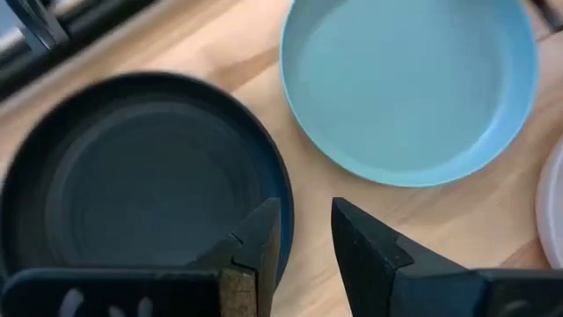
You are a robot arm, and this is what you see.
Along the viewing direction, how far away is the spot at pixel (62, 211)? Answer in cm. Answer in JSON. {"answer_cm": 20.4}
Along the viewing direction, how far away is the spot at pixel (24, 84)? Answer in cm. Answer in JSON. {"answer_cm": 21.5}
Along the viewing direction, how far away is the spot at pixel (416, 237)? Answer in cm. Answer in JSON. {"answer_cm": 21.3}
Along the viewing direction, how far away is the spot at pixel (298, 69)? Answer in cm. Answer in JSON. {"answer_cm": 21.4}
